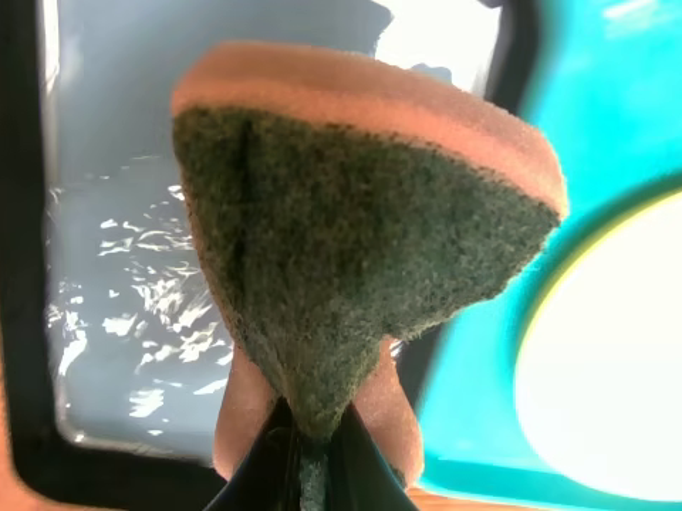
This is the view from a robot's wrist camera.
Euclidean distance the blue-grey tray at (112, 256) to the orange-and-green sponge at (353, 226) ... 17 centimeters
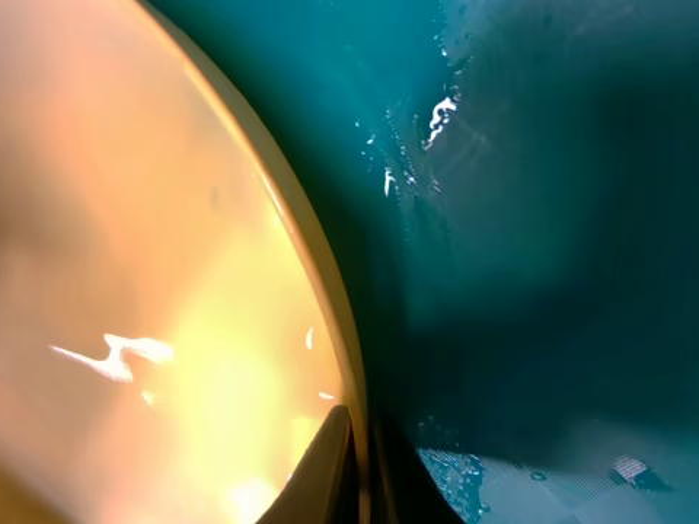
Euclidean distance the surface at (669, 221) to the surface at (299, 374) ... 7 centimeters
